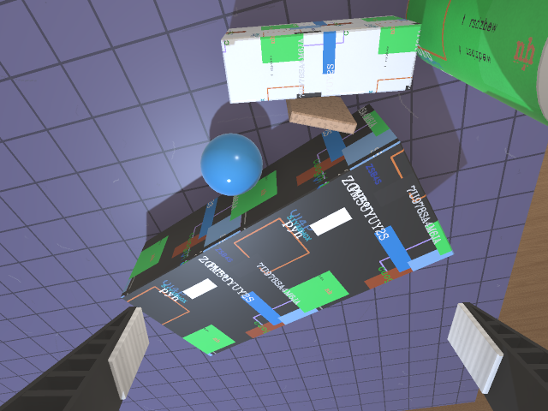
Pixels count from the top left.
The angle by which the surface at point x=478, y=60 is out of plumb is 0°.
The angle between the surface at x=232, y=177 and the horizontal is 8°.
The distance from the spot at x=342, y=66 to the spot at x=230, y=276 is 6.0 in.
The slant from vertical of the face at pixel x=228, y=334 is 90°.
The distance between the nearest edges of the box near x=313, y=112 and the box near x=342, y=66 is 0.2 in.
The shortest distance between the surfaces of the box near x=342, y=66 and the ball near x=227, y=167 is 1.1 in.
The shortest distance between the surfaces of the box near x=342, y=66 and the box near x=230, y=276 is 0.8 in.
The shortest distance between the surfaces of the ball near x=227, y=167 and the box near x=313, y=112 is 1.3 in.
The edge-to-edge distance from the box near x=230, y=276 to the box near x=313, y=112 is 0.4 in.
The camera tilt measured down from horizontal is 54°.
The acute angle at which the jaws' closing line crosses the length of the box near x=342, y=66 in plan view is 4°.
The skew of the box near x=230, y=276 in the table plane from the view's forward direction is 57°.
